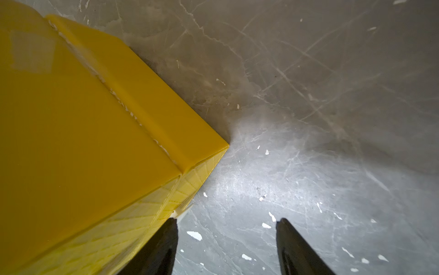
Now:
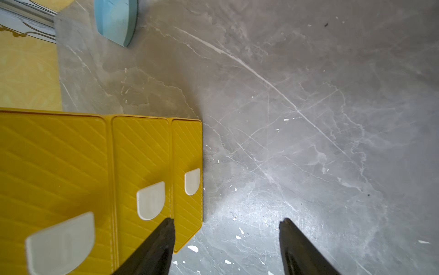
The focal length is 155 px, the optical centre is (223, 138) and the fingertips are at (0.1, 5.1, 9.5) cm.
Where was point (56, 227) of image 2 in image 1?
out of view
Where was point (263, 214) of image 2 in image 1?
[315, 192]
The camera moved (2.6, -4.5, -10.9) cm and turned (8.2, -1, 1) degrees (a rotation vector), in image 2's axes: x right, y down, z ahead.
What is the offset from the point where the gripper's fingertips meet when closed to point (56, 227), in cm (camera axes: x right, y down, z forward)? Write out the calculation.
In image 1: out of view, so can't triangulate
Depth ≈ 11.5 cm
Right of the camera ≈ -12.5 cm
Down from the camera ≈ 6.2 cm
Offset = (right, down, depth) - fingertips = (-12.5, 6.2, 11.5) - (0.1, 5.1, 9.5) = (-12.6, 1.1, 2.0) cm
Is that point where the fingertips would close? no
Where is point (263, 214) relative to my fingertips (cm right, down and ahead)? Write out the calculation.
In image 1: (315, 192)
Lens distortion: small
Corrected for the turn = (315, 192) rotated by (-8.2, 1, -1) degrees = (326, 217)
Disparity in x = 326 - 263 = 63 px
Pixels from centre = 326 - 223 = 103 px
Depth = (focal length × move right - pixels from centre × move ahead) / disparity = (155 × 2.6 - 103 × (-10.9)) / 63 = (403 - (-1122.7)) / 63 = 1525.7 / 63 = 24.2 cm
Right of the camera ≈ 6.1 cm
Down from the camera ≈ 11.0 cm
Offset = (right, down, depth) - fingertips = (6.1, 11.0, 24.2) - (0.1, 5.1, 9.5) = (6.0, 5.9, 14.7) cm
Is that point where the fingertips would close? no
